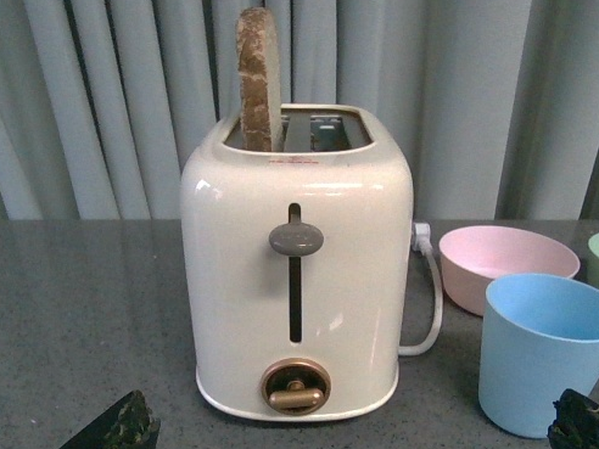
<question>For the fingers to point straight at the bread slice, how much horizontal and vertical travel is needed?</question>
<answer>3.4 cm left; 6.4 cm up.</answer>
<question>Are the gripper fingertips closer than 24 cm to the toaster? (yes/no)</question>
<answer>Yes.</answer>
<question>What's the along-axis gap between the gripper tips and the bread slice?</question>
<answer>Approximately 24.0 cm.</answer>
